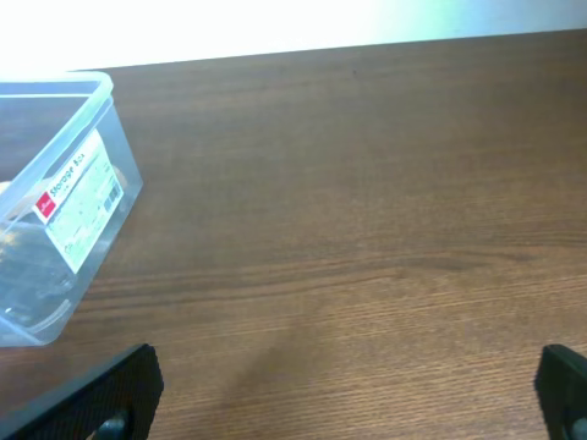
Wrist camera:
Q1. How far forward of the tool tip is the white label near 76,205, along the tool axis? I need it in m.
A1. 0.16 meters.

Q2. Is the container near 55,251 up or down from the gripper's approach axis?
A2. Down.

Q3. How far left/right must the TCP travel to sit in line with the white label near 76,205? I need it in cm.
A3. Left by 17 centimeters.

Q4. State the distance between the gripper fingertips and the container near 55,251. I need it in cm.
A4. 22 centimeters.

